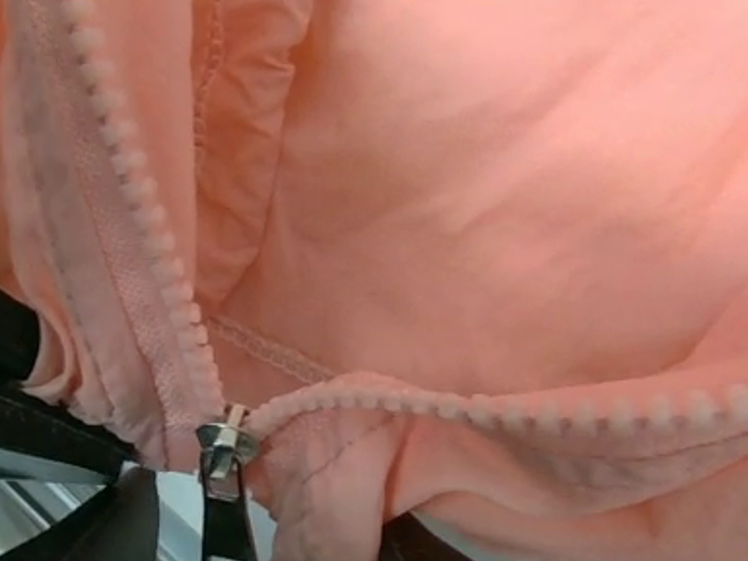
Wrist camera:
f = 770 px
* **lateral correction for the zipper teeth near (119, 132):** left
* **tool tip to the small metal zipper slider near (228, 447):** 4 cm
